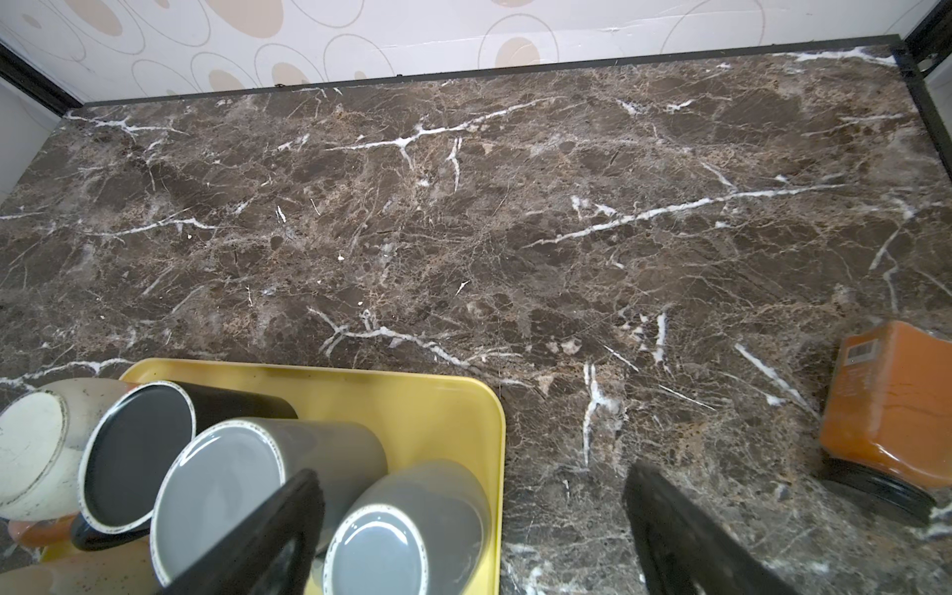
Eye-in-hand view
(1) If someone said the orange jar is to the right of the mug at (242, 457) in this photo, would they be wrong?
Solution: No.
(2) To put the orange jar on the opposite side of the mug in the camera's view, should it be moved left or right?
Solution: Left.
